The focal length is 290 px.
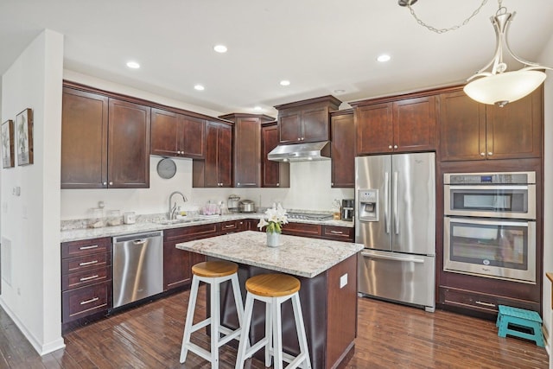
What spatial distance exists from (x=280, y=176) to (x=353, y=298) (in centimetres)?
286

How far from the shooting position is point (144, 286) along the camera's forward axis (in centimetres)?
348

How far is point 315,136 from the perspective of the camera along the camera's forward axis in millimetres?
4387

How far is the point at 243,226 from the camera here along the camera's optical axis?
4.89 m

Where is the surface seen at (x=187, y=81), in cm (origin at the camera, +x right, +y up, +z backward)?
(-116, 135, -376)

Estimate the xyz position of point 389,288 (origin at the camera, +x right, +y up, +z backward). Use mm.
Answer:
(1398, -1286, -3566)

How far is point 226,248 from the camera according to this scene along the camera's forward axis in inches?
95.6

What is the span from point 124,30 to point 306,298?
2.72 m

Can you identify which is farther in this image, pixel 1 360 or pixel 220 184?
pixel 220 184

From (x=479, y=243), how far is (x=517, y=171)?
84 cm

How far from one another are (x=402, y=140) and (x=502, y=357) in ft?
7.69

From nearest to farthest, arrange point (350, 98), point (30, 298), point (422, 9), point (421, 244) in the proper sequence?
point (422, 9) < point (30, 298) < point (421, 244) < point (350, 98)

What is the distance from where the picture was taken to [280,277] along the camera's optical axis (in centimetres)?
218

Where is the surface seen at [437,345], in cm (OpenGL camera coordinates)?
(147, -146, -262)

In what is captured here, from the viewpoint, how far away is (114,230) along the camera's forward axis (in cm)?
334

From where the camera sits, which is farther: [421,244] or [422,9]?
[421,244]

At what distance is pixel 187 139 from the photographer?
173 inches

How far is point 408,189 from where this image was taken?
3465 millimetres

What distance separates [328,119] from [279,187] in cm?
160

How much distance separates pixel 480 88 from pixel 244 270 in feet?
7.08

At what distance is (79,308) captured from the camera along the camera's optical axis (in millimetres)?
2930

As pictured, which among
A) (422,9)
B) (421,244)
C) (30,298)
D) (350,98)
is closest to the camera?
(422,9)

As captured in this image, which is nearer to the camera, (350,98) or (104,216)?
(104,216)
